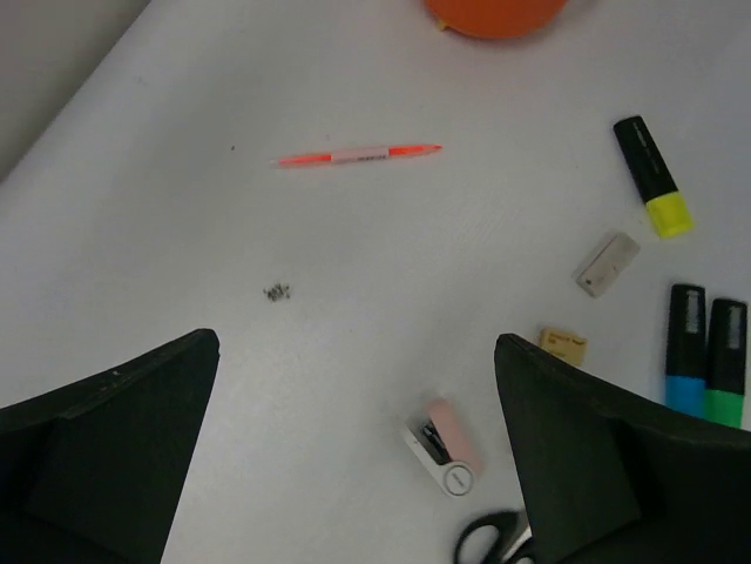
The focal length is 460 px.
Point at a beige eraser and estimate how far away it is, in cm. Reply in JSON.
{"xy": [565, 346], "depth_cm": 34.7}
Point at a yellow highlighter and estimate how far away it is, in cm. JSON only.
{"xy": [669, 212], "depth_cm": 35.6}
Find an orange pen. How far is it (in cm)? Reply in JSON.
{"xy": [369, 153], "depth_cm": 38.5}
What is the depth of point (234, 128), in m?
0.395
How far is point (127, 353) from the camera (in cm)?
37.0
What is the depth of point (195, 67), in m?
0.404
